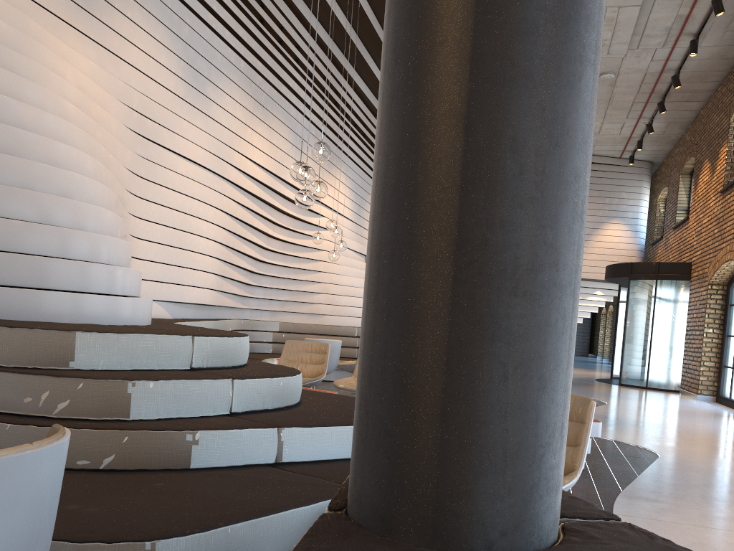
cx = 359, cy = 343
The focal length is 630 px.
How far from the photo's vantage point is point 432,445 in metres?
0.97

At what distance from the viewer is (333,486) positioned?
2.54 meters

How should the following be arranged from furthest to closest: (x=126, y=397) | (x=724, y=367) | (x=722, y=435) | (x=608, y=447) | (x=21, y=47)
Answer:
1. (x=724, y=367)
2. (x=722, y=435)
3. (x=608, y=447)
4. (x=21, y=47)
5. (x=126, y=397)

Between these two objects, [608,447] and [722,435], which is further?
[722,435]

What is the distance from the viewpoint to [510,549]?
97 centimetres

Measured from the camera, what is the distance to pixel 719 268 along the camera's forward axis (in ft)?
37.2

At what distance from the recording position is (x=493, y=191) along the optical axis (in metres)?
0.94

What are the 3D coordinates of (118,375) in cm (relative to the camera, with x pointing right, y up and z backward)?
(-103, -14, -270)

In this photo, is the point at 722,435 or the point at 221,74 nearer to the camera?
the point at 221,74

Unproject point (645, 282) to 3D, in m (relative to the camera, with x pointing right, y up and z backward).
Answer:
(6.27, 1.35, -13.86)

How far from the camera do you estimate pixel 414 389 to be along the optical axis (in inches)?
38.5

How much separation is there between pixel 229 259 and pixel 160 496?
19.0ft

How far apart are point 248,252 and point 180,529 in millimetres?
6899

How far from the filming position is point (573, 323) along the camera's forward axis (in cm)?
103

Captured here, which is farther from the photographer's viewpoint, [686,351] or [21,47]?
[686,351]

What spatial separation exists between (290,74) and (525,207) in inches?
339

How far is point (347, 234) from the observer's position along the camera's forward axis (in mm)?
11662

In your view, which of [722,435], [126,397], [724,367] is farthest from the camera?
[724,367]

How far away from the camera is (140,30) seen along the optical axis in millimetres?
5473

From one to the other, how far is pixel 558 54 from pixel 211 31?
21.5 feet

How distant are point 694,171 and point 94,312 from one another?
14151 mm

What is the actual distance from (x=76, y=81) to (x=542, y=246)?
4645 millimetres

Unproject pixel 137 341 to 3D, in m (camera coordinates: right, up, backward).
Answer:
(-1.02, 0.01, -2.91)
